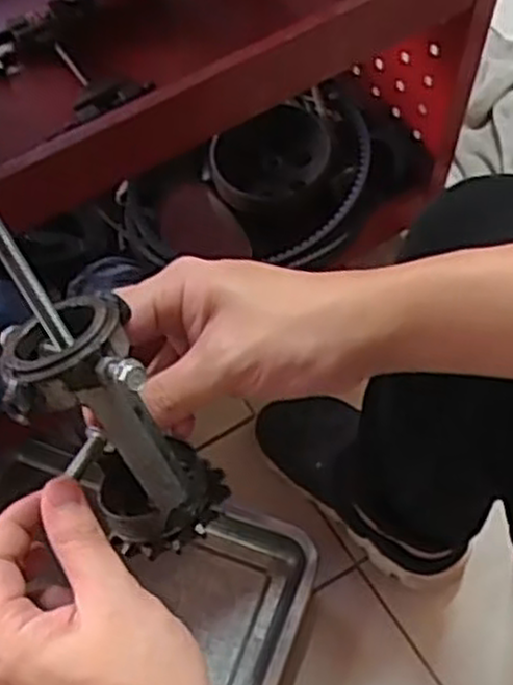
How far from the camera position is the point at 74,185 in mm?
621

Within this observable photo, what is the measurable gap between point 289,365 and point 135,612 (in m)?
0.110

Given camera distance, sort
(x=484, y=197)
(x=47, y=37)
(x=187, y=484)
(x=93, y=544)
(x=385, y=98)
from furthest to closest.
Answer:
(x=385, y=98), (x=47, y=37), (x=484, y=197), (x=187, y=484), (x=93, y=544)

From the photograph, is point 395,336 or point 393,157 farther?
point 393,157

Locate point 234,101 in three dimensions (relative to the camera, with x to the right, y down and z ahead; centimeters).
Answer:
(-1.7, -17.8, 63.1)

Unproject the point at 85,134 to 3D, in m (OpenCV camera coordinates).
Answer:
(-0.120, -0.144, 0.583)

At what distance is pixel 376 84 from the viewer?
945 mm

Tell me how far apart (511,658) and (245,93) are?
22.21 inches

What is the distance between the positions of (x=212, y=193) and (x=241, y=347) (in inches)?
23.30

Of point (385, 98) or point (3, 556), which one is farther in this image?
point (385, 98)

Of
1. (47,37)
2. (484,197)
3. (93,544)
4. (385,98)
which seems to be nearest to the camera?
(93,544)

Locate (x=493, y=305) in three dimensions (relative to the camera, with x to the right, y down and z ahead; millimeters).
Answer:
(92, -14, 325)

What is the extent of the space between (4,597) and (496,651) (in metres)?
0.616

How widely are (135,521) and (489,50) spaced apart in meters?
0.950

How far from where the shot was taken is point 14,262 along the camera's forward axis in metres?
0.289

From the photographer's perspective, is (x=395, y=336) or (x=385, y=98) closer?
(x=395, y=336)

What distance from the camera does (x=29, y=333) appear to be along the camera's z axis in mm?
309

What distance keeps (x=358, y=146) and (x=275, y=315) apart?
60.5 centimetres

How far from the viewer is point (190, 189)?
0.893 m

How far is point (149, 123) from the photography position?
60.1 centimetres

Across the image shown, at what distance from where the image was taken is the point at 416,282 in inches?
12.92

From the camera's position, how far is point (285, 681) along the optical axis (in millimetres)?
771

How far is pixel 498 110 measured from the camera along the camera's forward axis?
104.0 cm
